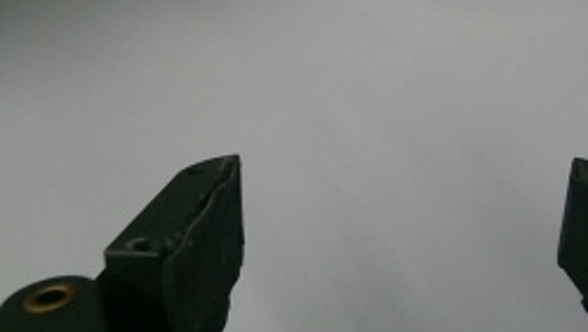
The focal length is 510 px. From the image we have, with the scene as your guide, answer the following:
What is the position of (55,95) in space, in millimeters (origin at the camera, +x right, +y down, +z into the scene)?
(-122, -37, 278)

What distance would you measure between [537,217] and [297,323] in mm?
97

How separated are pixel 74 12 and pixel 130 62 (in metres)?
0.069

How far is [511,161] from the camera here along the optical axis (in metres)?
0.201

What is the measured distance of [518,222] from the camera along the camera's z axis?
185 mm

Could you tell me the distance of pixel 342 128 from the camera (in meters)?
0.228

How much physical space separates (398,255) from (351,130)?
0.063 meters

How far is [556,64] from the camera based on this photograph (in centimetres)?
22.5

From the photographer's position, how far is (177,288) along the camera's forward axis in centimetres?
7.2

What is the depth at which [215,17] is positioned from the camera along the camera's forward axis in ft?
0.962

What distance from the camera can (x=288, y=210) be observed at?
0.209 metres

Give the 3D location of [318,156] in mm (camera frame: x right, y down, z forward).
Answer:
(11, -4, 222)

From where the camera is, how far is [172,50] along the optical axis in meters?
0.282

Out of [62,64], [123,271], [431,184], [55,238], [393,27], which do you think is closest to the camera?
[123,271]

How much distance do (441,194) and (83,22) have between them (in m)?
0.234

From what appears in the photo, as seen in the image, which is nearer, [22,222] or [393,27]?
[22,222]

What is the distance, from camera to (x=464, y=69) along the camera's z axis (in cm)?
23.5

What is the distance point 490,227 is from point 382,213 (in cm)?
4.2

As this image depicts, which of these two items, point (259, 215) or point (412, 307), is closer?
point (412, 307)

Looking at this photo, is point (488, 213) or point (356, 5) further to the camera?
point (356, 5)

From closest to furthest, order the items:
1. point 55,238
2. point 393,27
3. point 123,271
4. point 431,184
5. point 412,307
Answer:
1. point 123,271
2. point 412,307
3. point 431,184
4. point 55,238
5. point 393,27

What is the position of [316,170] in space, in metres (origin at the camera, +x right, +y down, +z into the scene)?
(0.010, 0.002, 0.218)

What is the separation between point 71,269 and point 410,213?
0.445 ft
